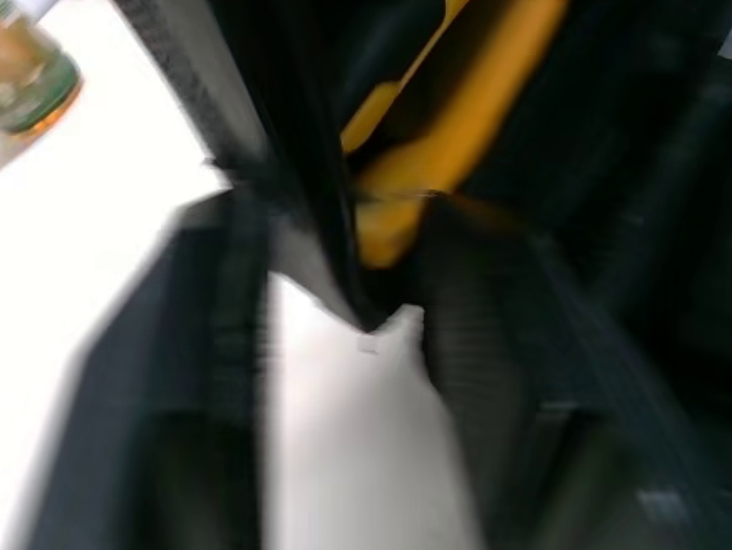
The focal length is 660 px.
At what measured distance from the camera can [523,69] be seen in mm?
104

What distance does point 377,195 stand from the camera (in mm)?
92

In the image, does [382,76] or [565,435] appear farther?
[382,76]

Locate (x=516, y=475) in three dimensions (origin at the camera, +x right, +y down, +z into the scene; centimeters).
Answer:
(1.5, 2.0, 6.7)

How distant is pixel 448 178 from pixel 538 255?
0.093 ft

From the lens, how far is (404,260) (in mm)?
92

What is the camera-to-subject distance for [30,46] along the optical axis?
346mm

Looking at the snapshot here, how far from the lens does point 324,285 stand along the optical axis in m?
0.091

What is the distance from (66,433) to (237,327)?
0.018m

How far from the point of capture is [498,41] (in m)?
0.102

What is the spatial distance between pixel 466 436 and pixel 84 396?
44 millimetres

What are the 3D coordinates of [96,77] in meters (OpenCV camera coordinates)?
(-0.169, -0.124, 0.397)

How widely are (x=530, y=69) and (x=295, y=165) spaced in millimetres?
55

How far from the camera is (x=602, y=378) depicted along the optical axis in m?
0.062

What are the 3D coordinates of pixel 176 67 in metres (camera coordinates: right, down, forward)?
(-0.023, -0.025, 0.076)

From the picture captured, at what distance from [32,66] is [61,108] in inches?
1.12

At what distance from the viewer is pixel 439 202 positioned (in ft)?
0.290

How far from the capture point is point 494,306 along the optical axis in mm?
69
